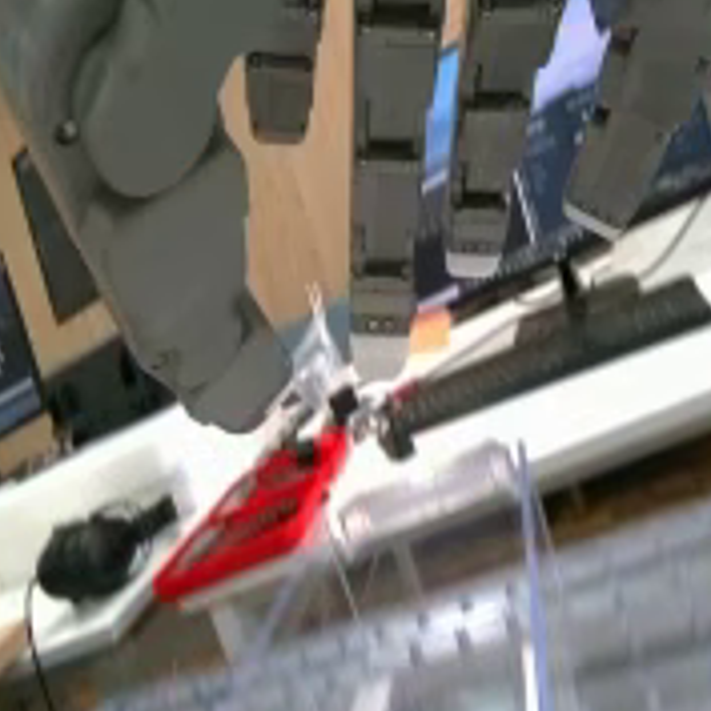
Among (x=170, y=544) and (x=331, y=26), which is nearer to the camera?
(x=170, y=544)

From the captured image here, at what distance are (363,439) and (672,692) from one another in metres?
0.675

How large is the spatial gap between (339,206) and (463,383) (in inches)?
76.63

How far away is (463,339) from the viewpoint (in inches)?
42.28

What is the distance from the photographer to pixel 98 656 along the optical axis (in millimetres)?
710

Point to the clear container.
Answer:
(532, 600)

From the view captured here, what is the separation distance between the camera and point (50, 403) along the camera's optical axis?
1173mm

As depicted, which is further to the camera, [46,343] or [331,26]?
[46,343]

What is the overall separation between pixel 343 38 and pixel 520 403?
2.184 metres

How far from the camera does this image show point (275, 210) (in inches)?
108.07

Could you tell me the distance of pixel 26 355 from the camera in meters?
1.310

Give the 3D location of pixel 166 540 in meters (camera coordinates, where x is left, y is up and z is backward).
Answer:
(0.294, -0.217, -0.872)

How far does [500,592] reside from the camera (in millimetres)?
264

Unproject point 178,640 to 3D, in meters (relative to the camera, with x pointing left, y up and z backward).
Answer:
(0.233, -0.284, -0.737)

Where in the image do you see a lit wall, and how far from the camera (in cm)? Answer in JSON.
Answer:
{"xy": [291, 226], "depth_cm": 273.2}

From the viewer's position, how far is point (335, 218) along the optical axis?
2662 mm

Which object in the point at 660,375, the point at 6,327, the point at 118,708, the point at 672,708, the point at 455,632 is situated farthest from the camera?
the point at 6,327

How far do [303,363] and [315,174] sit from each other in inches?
69.84

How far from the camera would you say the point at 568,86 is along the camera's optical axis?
824mm
